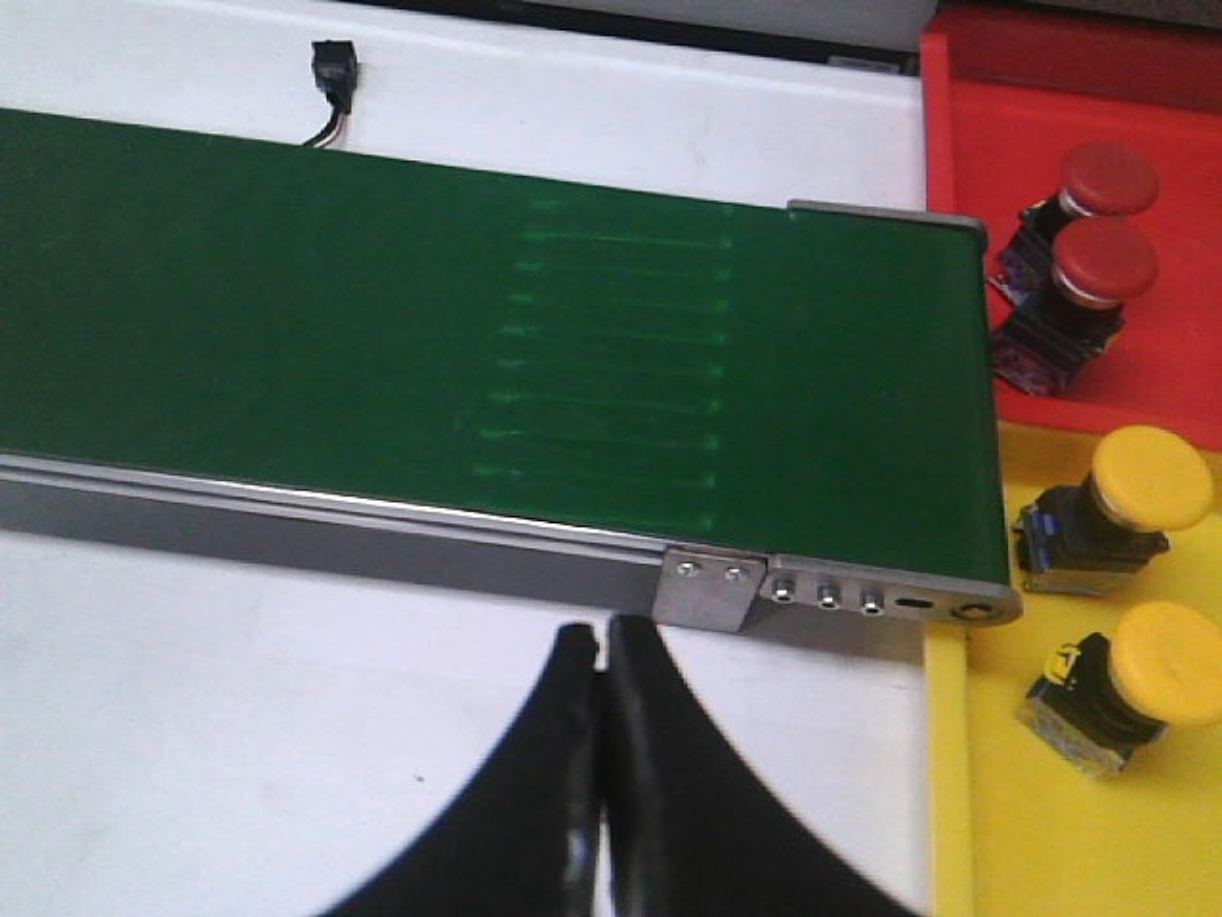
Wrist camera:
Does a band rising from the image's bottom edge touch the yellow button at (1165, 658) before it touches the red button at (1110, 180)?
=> yes
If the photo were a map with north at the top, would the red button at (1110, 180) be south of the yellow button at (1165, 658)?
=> no
